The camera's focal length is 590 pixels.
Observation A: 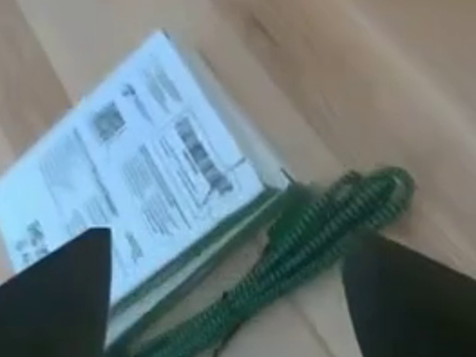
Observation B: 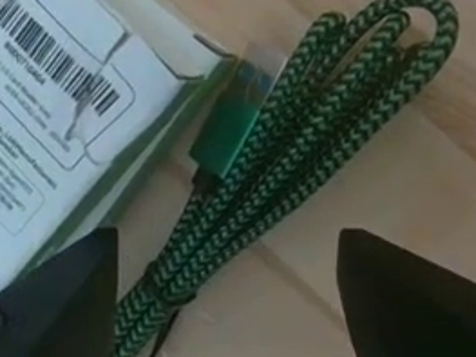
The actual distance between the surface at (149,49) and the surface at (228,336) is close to 0.074 m.
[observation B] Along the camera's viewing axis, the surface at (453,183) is 0.126 m out.
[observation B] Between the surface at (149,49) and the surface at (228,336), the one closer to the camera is the surface at (149,49).
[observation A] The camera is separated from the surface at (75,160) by 0.244 m.
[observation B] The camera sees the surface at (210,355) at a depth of 0.145 m.
